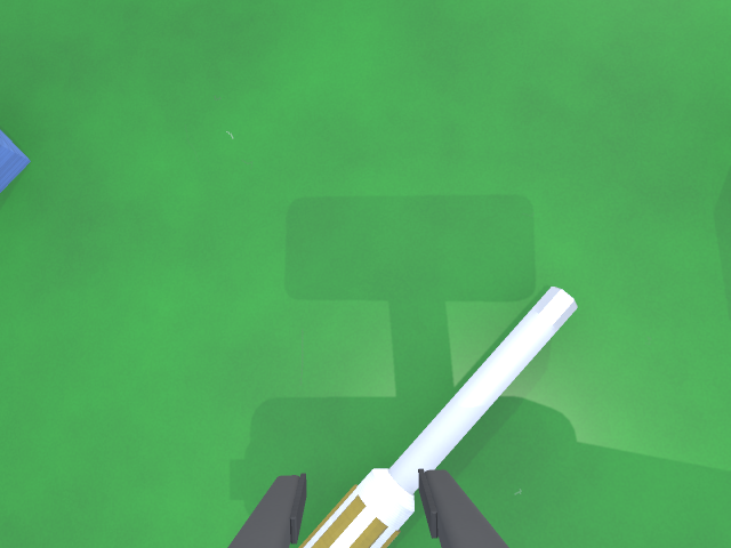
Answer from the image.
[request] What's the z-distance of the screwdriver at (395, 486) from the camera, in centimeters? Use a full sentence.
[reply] The screwdriver at (395, 486) lies at roughly 16.4 cm from the camera.
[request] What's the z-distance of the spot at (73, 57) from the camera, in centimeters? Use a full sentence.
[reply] The spot at (73, 57) lies at roughly 22.1 cm from the camera.
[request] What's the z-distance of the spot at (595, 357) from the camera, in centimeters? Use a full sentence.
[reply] The spot at (595, 357) lies at roughly 17.7 cm from the camera.
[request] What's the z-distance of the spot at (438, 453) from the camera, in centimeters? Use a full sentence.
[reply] The spot at (438, 453) lies at roughly 16.6 cm from the camera.
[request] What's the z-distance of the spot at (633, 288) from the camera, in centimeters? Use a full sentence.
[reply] The spot at (633, 288) lies at roughly 17.9 cm from the camera.
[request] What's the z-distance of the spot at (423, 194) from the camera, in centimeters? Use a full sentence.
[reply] The spot at (423, 194) lies at roughly 19.3 cm from the camera.
